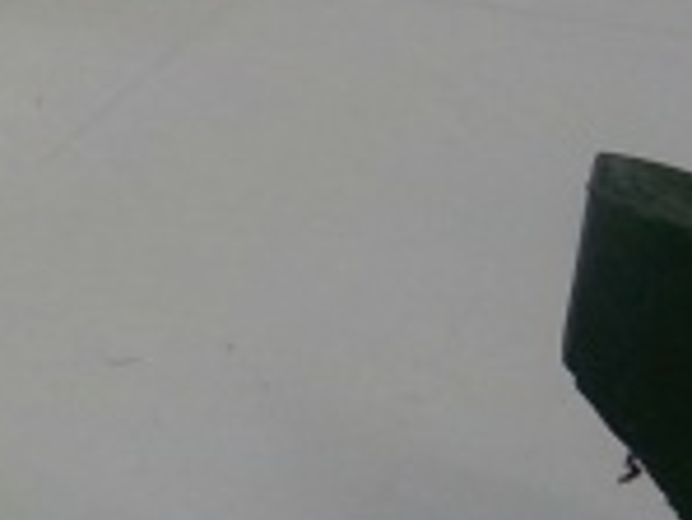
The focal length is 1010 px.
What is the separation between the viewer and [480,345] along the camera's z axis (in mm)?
207

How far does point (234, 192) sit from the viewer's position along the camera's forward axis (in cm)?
24.5

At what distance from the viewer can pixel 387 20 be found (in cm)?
32.3

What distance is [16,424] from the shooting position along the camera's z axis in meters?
0.18

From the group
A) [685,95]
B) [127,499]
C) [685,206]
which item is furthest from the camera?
[685,95]

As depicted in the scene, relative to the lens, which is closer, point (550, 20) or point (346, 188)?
point (346, 188)

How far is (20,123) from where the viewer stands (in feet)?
0.89

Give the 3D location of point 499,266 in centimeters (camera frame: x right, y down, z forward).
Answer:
(3.2, 0.1, 22.6)

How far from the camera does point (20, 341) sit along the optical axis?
0.659ft

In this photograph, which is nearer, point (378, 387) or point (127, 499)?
point (127, 499)

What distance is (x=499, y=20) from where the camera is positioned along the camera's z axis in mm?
322

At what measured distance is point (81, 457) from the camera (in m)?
0.18

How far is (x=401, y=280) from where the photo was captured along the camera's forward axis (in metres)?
0.22

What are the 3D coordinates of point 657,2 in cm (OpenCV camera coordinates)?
(9.6, -8.1, 33.3)

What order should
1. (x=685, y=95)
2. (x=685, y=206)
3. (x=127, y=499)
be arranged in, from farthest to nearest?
(x=685, y=95) → (x=127, y=499) → (x=685, y=206)

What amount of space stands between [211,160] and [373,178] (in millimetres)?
41

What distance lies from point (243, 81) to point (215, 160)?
0.04 meters

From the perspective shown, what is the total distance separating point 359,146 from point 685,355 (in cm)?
17.9

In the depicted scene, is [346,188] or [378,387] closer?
[378,387]

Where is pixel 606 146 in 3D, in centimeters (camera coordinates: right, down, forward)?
(6.3, -2.9, 26.5)

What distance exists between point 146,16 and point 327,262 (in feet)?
0.47

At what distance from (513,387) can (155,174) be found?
0.10m
